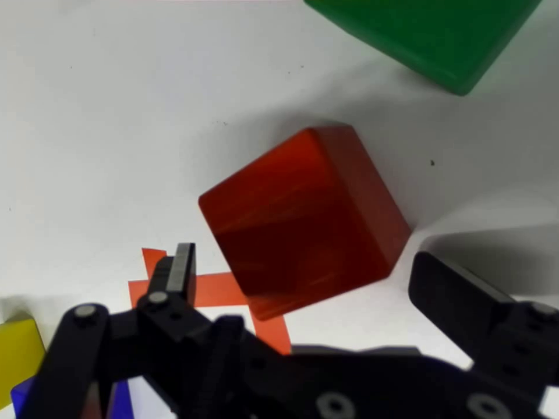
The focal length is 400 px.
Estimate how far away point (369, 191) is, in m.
0.132
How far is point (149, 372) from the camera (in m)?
0.115
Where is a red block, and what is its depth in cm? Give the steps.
Pixel: (309, 227)
Endpoints: (271, 150), (342, 292)
Size in the image = √((342 - 271)² + (292 - 150)²) = 159 px
Real size ≈ 4.8 cm
Distance = focal length · real size / size in the image = 400 · 4.8 / 159 = 12.1 cm
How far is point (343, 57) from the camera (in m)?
0.155
